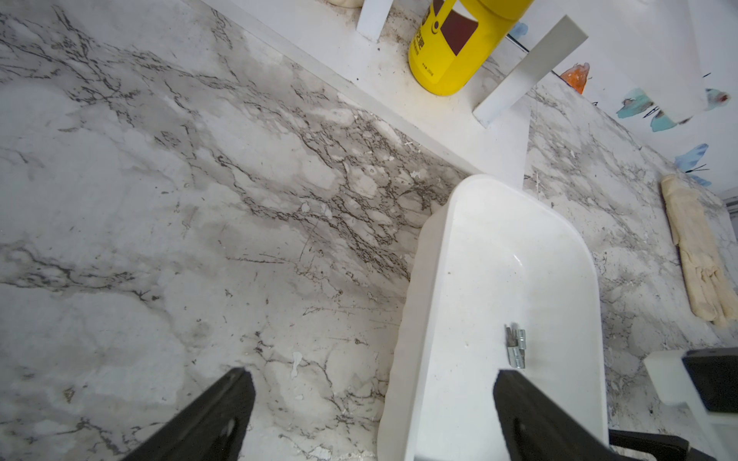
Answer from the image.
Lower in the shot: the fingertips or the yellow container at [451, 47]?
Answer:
The fingertips.
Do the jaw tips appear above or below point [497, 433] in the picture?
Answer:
Above.
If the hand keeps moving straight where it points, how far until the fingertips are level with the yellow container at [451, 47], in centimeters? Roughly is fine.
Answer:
22 centimeters.
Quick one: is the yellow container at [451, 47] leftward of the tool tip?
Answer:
No.
